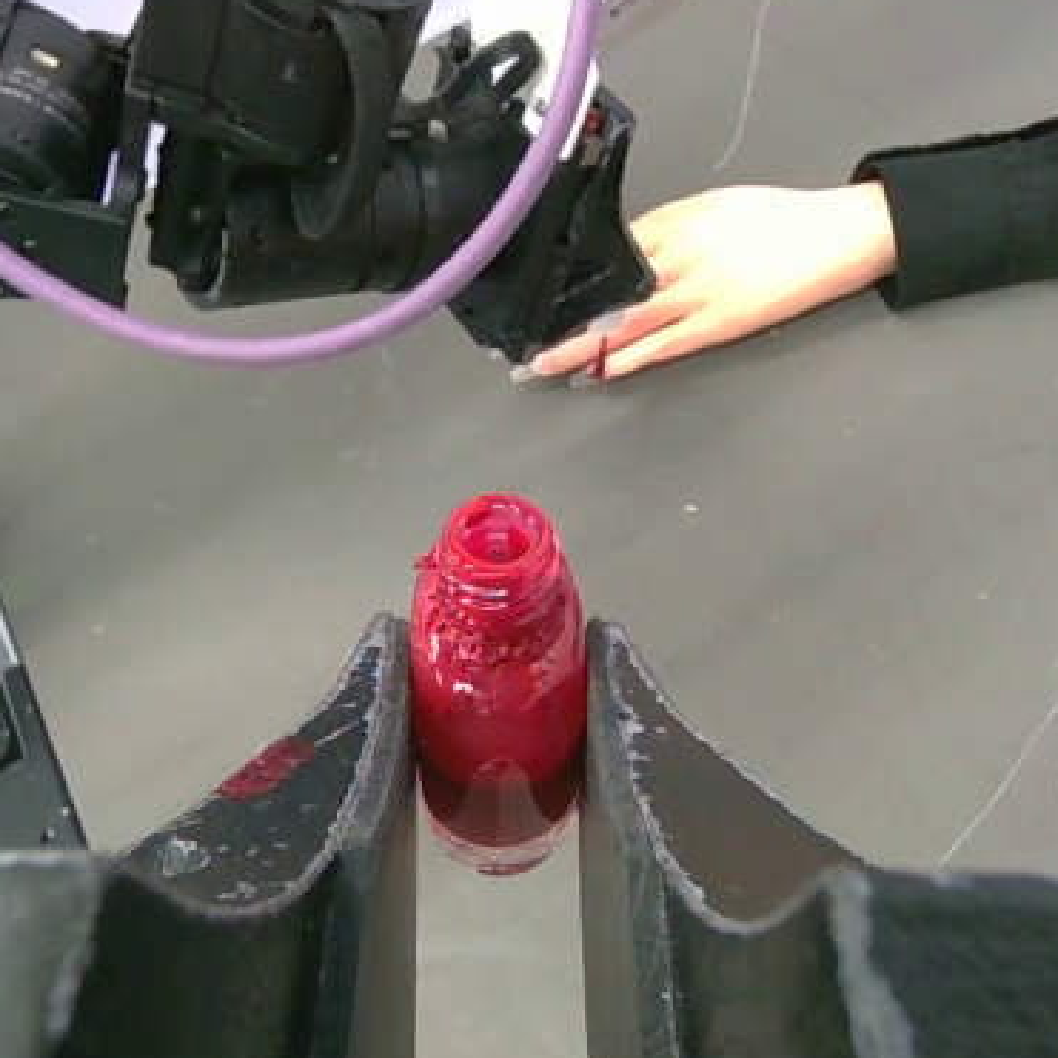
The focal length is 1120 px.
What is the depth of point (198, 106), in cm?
28.6
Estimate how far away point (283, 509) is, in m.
0.529
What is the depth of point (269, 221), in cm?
32.1
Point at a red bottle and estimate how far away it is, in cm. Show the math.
Position in the image: (494, 620)
Edge pixels: (414, 685), (586, 685)
Size in the image = 586 - 414 = 172 px
Real size ≈ 1.9 cm
Distance = focal length * real size / size in the image = 1120 * 1.9 / 172 = 12.4 cm
